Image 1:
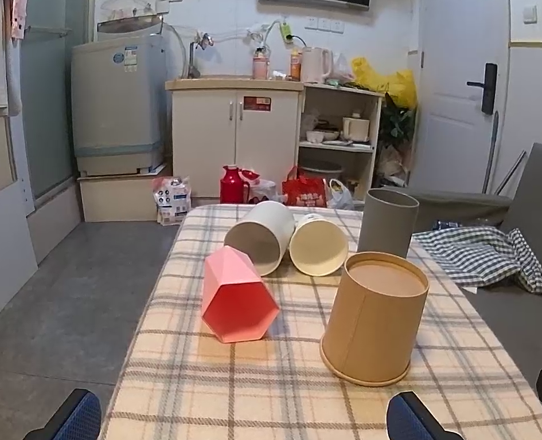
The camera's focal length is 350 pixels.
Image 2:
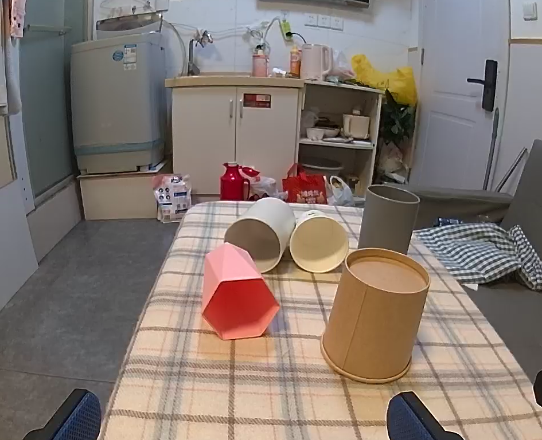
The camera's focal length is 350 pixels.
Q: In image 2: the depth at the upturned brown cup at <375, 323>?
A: Its depth is about 25.2 centimeters.
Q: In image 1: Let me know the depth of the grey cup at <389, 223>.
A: 42.4 centimeters, roughly.
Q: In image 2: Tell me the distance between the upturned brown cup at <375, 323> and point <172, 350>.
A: ~17.4 centimeters
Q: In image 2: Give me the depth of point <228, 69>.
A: Estimated at 216.3 centimeters.
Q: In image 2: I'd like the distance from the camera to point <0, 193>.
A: It's 110.1 centimeters away.
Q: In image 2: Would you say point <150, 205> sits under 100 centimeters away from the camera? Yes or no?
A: No
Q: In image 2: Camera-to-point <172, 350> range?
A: About 28.5 centimeters from the camera.
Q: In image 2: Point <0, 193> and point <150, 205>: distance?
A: Close to 92.3 centimeters.
